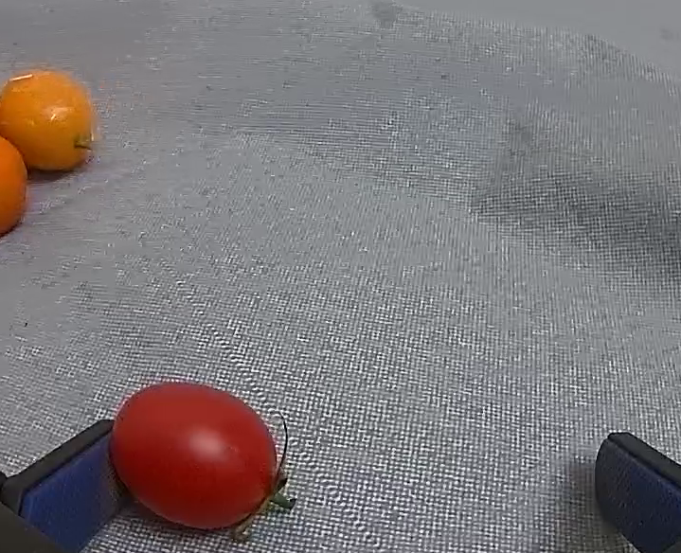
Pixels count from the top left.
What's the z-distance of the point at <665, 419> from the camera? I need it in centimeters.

~14.9 centimeters

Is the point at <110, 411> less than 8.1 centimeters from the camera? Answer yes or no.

no

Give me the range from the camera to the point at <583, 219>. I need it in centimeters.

~19.9 centimeters

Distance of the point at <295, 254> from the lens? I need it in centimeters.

~19.1 centimeters

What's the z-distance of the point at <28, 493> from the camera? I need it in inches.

~3.7 inches

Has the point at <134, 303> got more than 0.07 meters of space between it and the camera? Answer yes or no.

yes

